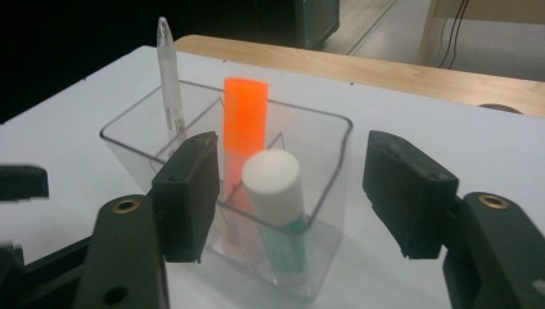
Tell me the distance between the camera and the highlighter at (244, 116). (Unit: metres) A rough figure will do. -> 0.15
Depth of the glue stick at (271, 184) from the viewer? (Unit: metres) A rough figure will do. -> 0.12
Compute the depth of the spot at pixel (307, 147) in camera coordinates. (Unit: metres) A rough figure will do. -> 0.16
depth check: the spot at pixel (223, 228) beyond the spot at pixel (247, 264)? Reply YES or NO. -> NO
